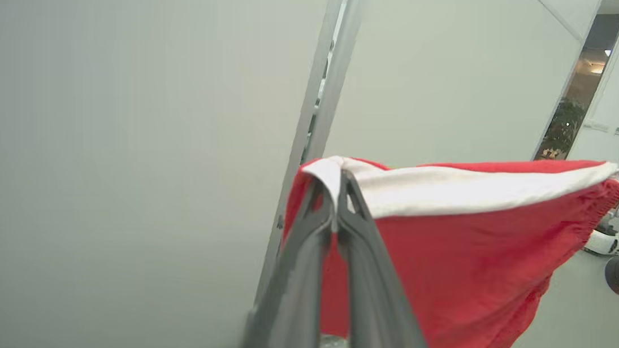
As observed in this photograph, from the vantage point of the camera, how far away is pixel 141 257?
0.503m

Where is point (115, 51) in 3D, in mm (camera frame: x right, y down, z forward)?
(-268, -169, 376)

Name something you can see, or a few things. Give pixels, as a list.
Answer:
- garment (461, 250)

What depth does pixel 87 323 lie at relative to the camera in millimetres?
493

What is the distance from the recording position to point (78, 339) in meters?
0.495

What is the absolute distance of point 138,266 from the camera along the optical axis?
1.652ft

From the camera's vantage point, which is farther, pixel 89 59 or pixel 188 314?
pixel 188 314

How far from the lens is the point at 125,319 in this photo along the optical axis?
520 millimetres

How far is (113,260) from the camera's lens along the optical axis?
1.572ft

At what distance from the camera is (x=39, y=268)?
43.0 cm

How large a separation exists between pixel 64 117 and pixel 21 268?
0.798 feet

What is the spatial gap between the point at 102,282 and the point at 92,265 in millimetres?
39

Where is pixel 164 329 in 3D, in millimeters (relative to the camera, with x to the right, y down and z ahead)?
(-288, 310, 562)

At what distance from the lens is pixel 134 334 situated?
0.539 meters

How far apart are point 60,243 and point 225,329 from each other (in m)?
0.375

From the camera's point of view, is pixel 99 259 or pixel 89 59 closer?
pixel 89 59

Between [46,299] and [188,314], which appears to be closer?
[46,299]

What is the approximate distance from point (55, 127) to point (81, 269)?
23.2 cm
